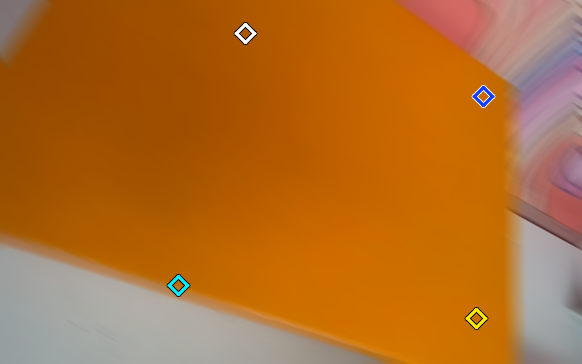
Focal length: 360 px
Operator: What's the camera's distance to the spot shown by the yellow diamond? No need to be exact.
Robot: 10 in
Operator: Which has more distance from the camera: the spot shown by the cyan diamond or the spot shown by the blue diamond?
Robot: The spot shown by the blue diamond
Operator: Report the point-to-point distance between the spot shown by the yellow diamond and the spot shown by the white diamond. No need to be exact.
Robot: 9 in
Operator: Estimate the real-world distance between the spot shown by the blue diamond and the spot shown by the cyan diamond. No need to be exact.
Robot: 11 in
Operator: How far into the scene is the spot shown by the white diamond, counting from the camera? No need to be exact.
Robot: 9 in
